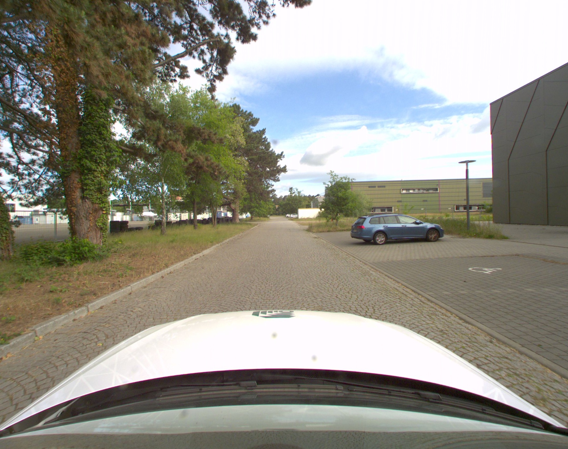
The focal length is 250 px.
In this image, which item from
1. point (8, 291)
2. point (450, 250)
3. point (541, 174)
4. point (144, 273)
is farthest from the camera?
point (541, 174)

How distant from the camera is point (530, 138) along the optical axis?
18721 millimetres

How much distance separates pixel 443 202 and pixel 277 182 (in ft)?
197

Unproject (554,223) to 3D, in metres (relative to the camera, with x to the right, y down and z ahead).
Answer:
(17.41, -0.09, 17.53)

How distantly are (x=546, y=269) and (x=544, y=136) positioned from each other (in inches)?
657

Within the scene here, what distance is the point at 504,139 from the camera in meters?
20.8

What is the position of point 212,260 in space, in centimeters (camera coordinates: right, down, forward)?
(-257, 125, 902)

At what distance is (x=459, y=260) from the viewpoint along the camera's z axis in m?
8.38

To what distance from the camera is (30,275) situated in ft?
16.4

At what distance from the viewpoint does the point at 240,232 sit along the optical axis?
21.8m

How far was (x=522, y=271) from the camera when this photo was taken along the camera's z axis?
6.78 m

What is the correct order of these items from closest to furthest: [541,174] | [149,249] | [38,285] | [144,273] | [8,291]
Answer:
[8,291], [38,285], [144,273], [149,249], [541,174]

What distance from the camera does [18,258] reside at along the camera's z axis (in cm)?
588

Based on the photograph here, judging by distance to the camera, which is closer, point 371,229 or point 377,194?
point 371,229

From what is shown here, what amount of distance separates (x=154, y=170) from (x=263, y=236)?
892 cm

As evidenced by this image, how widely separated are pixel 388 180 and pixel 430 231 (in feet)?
223

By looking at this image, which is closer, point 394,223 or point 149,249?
point 149,249

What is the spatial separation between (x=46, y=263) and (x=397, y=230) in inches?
525

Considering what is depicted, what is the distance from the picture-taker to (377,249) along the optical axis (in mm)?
11495

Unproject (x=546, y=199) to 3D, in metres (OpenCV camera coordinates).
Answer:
(17.40, -1.65, 17.97)

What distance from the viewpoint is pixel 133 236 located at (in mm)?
13301

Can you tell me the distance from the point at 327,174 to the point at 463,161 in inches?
450

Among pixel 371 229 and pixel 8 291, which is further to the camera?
pixel 371 229
